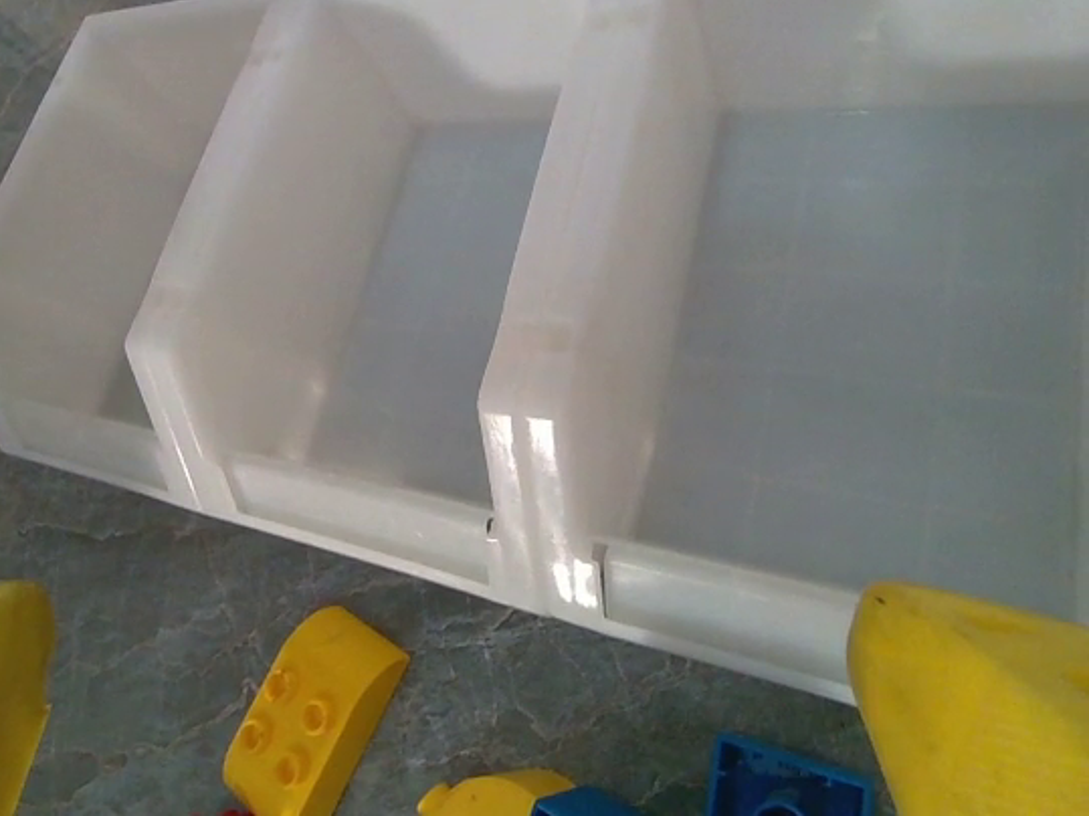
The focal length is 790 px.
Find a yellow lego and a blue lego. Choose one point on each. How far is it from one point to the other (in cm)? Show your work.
Yellow lego: pixel (332, 679), depth ~ 23.0 cm
Blue lego: pixel (758, 780), depth ~ 17.4 cm
Gap in the image plane ~ 10.3 cm
Depth gap = 23.0 - 17.4 = 5.6 cm
Straight-line distance = sqrt(gap in the image plane**2 + depth gap**2) = sqrt(10.3**2 + 5.6**2) = 11.7 cm
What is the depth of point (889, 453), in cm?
20.5
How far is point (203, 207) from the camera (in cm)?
24.6
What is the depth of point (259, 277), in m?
0.256
